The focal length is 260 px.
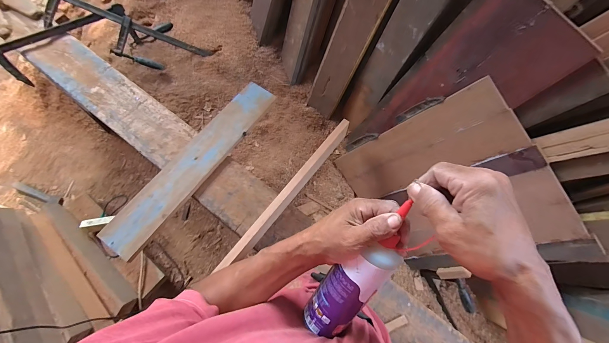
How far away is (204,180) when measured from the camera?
852 millimetres

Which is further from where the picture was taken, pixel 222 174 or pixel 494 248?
pixel 222 174

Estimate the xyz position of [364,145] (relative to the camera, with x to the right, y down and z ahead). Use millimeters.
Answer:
(234, -101, 1020)

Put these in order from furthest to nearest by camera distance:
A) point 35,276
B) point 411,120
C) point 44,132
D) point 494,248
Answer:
point 44,132, point 35,276, point 411,120, point 494,248

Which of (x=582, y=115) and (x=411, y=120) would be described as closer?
(x=582, y=115)

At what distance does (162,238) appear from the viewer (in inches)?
55.12

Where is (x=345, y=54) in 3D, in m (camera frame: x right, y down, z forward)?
(0.151, -0.426, 0.956)

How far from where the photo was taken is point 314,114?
1.213 metres

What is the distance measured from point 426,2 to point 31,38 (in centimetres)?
143.9

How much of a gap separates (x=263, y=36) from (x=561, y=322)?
1241mm

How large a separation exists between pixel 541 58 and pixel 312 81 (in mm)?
765

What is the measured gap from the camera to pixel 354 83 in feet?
3.505

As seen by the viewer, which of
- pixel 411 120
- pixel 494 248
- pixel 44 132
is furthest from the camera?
pixel 44 132

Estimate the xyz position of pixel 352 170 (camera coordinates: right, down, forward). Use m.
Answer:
(0.205, -0.002, 1.112)

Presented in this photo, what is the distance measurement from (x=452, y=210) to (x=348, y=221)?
11.3cm

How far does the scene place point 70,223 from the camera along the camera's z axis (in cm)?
122.1

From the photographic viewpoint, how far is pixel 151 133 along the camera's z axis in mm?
922

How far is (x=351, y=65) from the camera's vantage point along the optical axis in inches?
38.56

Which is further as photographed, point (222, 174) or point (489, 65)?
point (222, 174)

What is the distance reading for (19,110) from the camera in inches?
63.76

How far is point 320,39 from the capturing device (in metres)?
1.046

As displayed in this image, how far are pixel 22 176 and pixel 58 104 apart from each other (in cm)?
46.2

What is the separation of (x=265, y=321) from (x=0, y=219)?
1.354 meters
